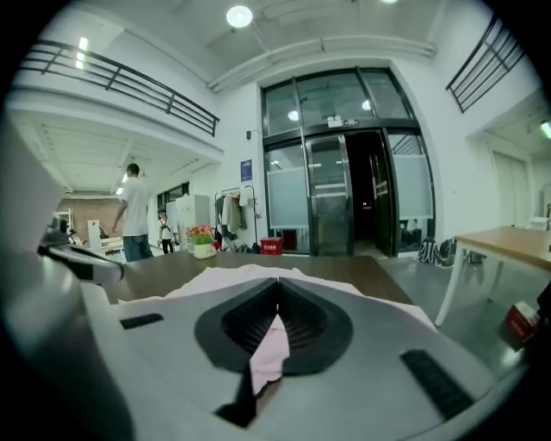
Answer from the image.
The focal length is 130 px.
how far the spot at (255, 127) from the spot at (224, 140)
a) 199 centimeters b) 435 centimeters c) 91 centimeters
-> c) 91 centimeters
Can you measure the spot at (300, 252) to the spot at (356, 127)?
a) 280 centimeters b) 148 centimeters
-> a) 280 centimeters
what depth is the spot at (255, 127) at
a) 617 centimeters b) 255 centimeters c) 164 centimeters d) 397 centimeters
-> b) 255 centimeters
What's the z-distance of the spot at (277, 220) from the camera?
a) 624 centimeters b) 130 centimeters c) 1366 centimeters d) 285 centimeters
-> d) 285 centimeters
